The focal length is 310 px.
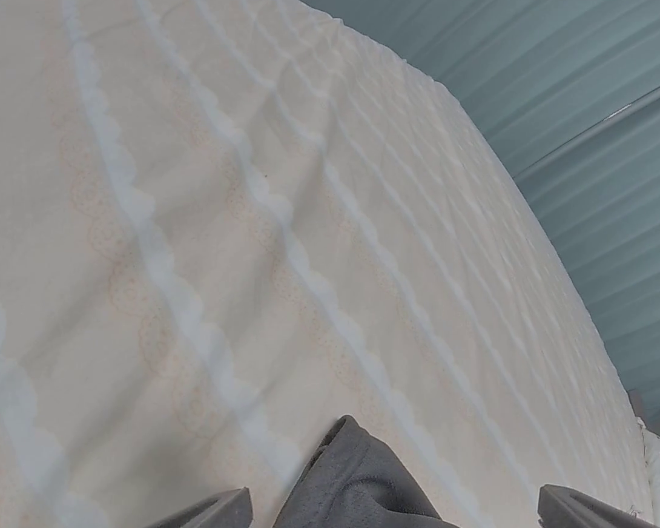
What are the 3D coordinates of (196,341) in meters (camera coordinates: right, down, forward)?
(-0.057, 0.031, 0.129)

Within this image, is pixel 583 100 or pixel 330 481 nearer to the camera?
pixel 330 481

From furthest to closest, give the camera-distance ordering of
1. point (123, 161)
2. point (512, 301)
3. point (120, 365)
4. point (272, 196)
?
point (512, 301) → point (272, 196) → point (123, 161) → point (120, 365)

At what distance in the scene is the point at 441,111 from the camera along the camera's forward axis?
74.6cm

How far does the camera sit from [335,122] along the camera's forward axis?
31.8 cm

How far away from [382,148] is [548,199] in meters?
1.28

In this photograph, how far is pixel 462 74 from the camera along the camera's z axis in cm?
133.6

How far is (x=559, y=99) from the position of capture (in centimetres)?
110.4

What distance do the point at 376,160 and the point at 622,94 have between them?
142.7 cm

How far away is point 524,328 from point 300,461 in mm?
371

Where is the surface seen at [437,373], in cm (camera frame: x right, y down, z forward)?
(7.8, 7.9, 21.1)

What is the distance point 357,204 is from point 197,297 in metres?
0.16

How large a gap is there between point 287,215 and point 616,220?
1544mm

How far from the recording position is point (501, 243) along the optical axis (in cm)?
48.4

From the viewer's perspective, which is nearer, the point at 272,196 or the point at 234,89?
the point at 272,196

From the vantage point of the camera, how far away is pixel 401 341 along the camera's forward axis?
0.20 m

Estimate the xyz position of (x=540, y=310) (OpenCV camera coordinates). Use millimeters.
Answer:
(356, 67, 459)

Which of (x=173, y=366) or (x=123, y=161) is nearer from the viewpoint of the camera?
(x=173, y=366)

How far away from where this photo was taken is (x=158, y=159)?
6.60 inches

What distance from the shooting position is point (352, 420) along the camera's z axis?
0.464 feet

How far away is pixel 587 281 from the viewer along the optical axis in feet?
3.93

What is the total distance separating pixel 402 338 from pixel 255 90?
0.23 m

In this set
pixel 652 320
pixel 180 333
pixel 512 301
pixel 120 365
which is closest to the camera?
pixel 120 365
